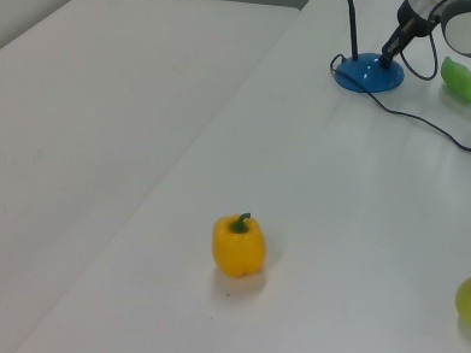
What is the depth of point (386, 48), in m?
1.353
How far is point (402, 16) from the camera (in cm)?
132.0
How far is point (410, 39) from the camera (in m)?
1.363
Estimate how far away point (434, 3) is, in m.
1.249
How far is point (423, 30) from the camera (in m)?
1.321
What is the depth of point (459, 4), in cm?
114.2
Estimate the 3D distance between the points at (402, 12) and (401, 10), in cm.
0.7
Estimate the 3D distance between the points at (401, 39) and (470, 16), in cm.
23.5
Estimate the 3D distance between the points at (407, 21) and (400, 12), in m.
0.024
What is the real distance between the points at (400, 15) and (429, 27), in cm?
5.7
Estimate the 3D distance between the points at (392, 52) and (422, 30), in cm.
6.8
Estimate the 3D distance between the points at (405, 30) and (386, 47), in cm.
4.7
